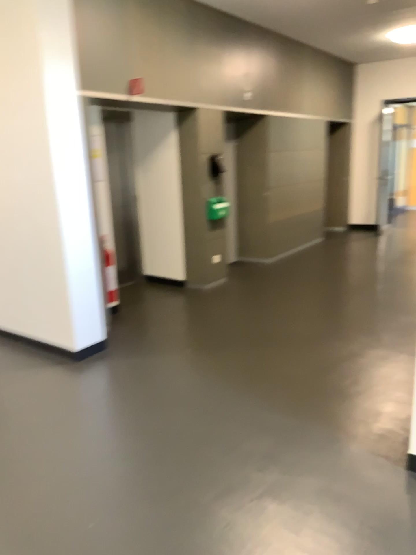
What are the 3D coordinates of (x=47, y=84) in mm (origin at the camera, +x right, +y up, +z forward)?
(-1125, 1318, 3301)

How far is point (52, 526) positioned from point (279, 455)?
3.77 ft

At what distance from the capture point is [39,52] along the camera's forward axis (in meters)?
3.25

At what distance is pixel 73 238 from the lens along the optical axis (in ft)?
11.9

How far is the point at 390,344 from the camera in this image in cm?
384

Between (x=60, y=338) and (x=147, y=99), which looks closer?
(x=60, y=338)

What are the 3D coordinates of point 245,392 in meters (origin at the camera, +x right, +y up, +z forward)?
(0.25, -0.82, 3.16)

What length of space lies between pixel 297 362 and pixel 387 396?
0.75 metres

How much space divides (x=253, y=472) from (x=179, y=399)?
883 mm

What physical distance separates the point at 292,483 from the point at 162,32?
13.7 ft

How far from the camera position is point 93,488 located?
2.28 metres

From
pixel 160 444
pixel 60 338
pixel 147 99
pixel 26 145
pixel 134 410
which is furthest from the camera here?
pixel 147 99

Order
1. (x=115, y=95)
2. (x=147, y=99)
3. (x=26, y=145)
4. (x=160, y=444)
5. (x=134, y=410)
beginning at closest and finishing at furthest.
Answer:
1. (x=160, y=444)
2. (x=134, y=410)
3. (x=26, y=145)
4. (x=115, y=95)
5. (x=147, y=99)

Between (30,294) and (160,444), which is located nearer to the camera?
(160,444)

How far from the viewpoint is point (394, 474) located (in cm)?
228

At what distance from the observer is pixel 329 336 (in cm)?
408

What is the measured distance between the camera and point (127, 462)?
2467 millimetres

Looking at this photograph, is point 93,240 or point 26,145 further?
point 93,240

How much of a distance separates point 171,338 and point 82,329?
802 millimetres

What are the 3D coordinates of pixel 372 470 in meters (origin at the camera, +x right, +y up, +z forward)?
(0.82, -0.98, 2.31)

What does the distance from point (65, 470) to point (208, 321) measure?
236 centimetres

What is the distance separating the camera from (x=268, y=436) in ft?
8.69

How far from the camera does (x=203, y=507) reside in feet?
6.95
